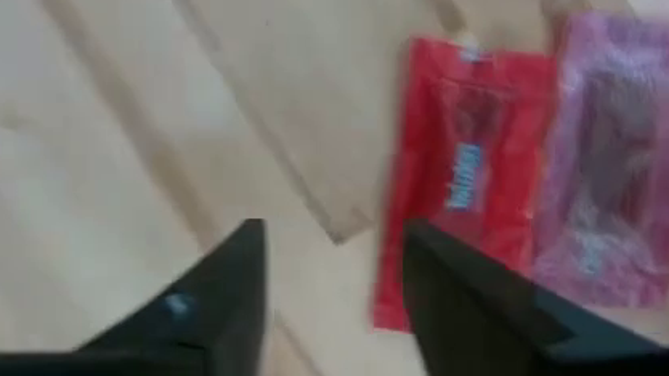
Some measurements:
tool tip to the red sweet located at [469, 185], distance please
[m] 0.104
Along the approach direction, how far must the gripper still advance to reach the pink sweet located at [613, 153] (m)? 0.092
lateral delta fingertips to the pink sweet located at [613, 153]
[m] Count right as positive. +0.110
